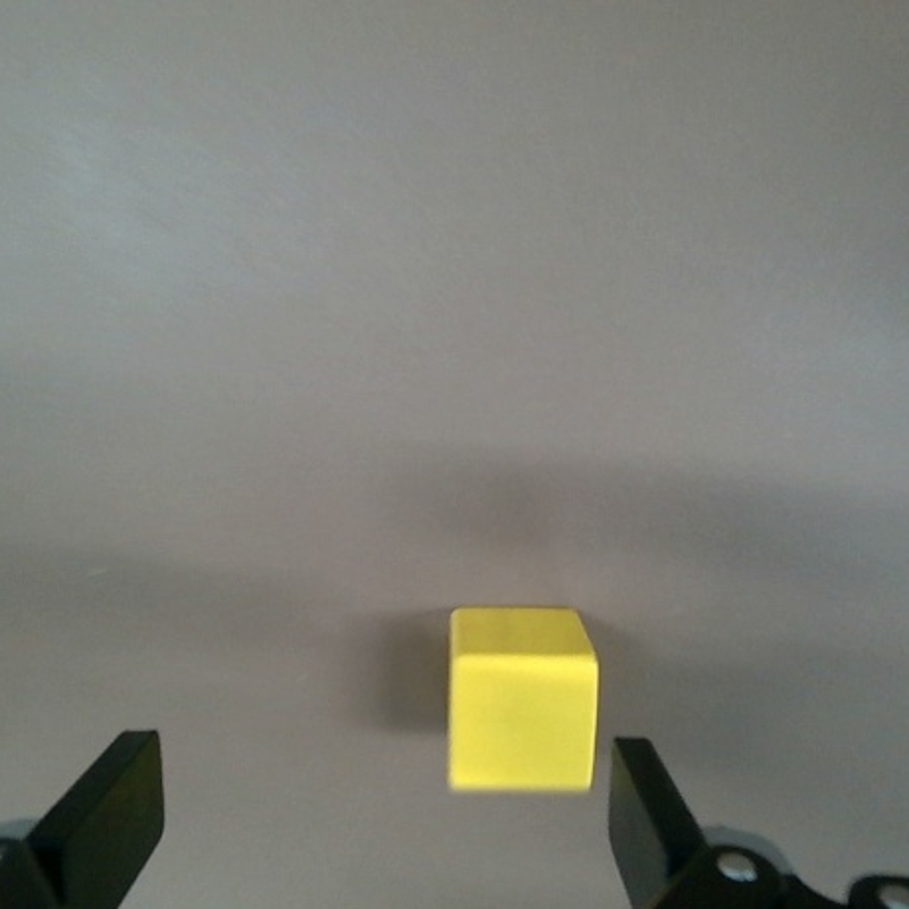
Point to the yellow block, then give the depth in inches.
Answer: (x=522, y=696), 10.1 inches
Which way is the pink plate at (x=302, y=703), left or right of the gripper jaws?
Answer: not in view
